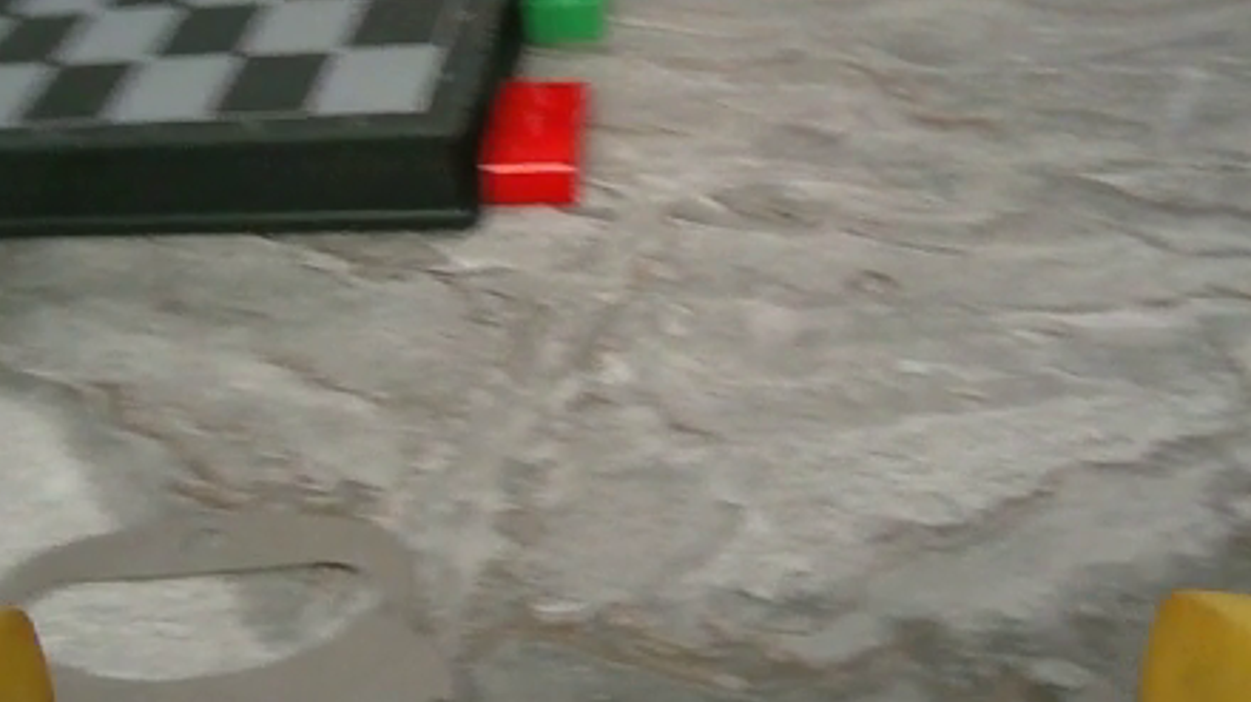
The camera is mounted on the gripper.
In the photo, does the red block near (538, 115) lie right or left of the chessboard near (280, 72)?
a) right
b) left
a
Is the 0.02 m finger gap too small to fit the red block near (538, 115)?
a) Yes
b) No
a
